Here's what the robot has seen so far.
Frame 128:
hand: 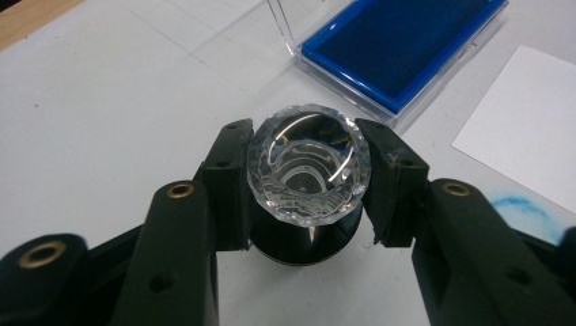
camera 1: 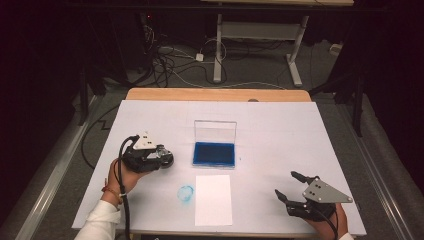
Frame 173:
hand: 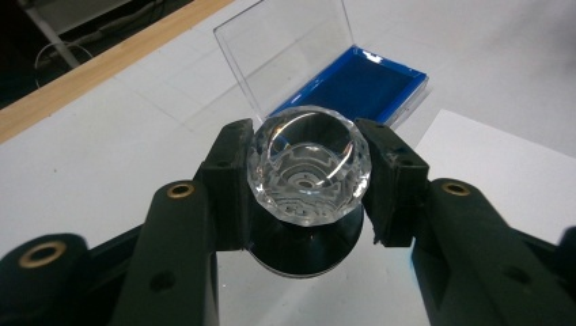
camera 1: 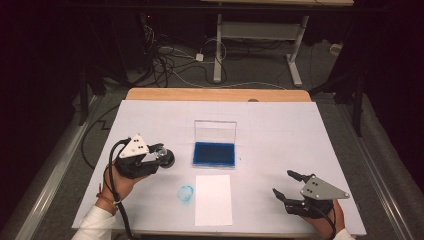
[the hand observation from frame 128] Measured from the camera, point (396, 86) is 7.3 in away.
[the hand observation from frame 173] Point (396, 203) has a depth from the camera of 3.3 in.
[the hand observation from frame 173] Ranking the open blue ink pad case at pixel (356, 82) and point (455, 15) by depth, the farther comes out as point (455, 15).
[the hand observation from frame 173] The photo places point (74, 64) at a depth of 55.4 in.
